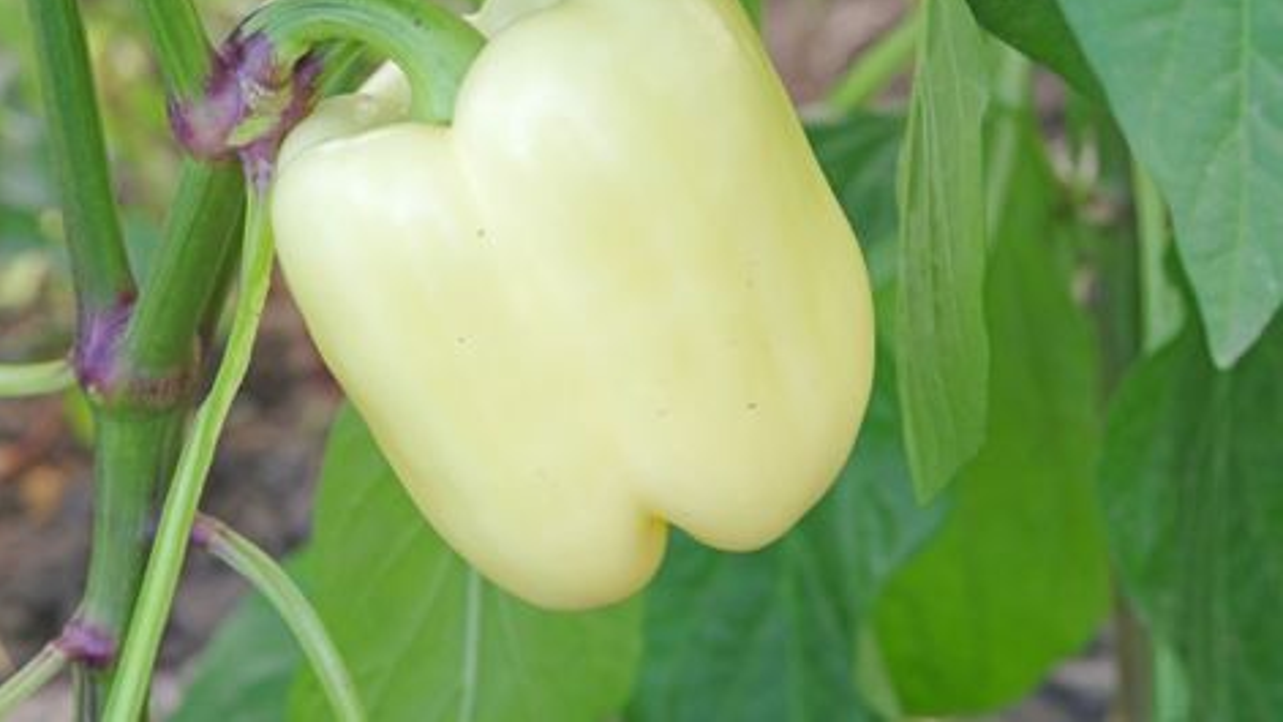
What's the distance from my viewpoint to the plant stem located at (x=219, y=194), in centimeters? 57.0
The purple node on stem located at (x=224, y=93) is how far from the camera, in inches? 21.8
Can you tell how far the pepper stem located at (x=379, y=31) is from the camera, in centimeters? 54.3
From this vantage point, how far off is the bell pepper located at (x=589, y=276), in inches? 21.2
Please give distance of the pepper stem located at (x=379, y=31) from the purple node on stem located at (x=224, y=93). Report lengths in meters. 0.026
